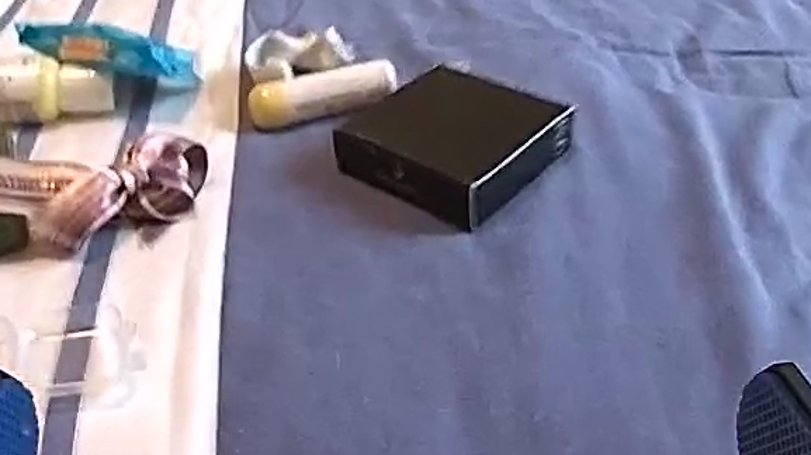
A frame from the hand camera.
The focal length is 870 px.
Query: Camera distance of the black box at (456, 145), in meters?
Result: It's roughly 0.337 m from the lens.
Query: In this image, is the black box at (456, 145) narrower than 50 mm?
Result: no
